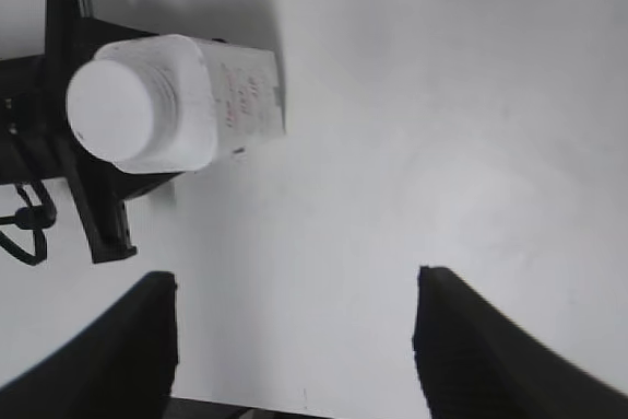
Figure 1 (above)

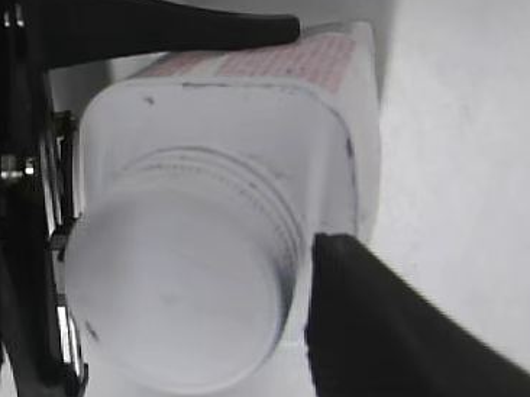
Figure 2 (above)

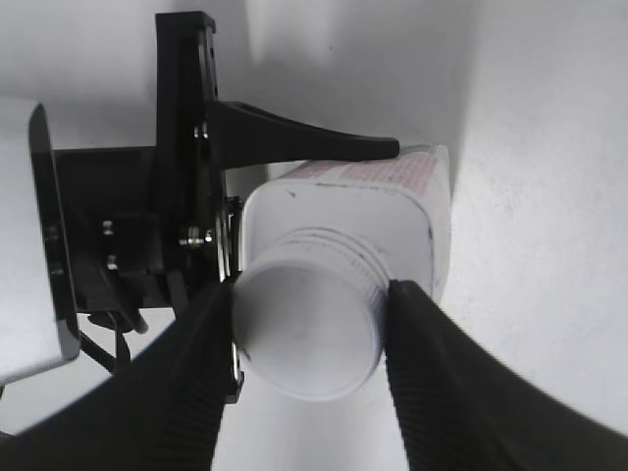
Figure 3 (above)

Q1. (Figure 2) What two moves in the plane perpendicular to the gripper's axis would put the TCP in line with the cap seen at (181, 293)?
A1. Right: 4 mm; down: 0 mm

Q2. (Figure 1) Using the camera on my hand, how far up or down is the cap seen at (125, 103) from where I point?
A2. Up: 21 mm

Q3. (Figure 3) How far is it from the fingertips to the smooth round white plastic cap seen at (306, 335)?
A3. 5 mm

